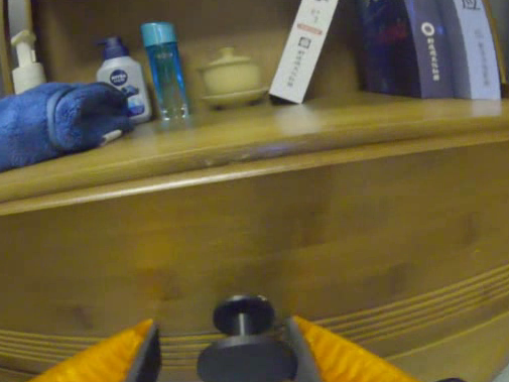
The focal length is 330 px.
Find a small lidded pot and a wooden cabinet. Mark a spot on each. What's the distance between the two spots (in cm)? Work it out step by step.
Small lidded pot: at (230, 77), depth: about 33.9 cm
Wooden cabinet: at (228, 228), depth: about 13.2 cm
Offset across the image: about 16.8 cm
Depth offset = 33.9 - 13.2 = 20.7 cm
Straight-line distance = sqrt(offset across the image^2 + depth offset^2) = sqrt(16.8^2 + 20.7^2) = 26.7 cm
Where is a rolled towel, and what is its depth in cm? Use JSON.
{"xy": [16, 127], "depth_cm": 18.1}
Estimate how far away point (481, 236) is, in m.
0.136
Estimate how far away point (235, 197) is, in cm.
12.7
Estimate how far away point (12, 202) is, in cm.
13.8
